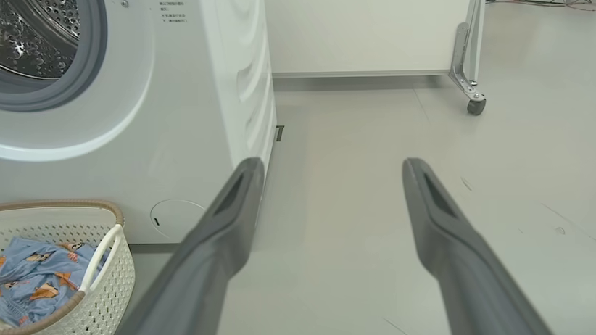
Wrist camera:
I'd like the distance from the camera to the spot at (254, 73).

71.4 cm

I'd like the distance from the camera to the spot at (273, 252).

67.0 cm

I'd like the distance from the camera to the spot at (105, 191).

58.6 cm

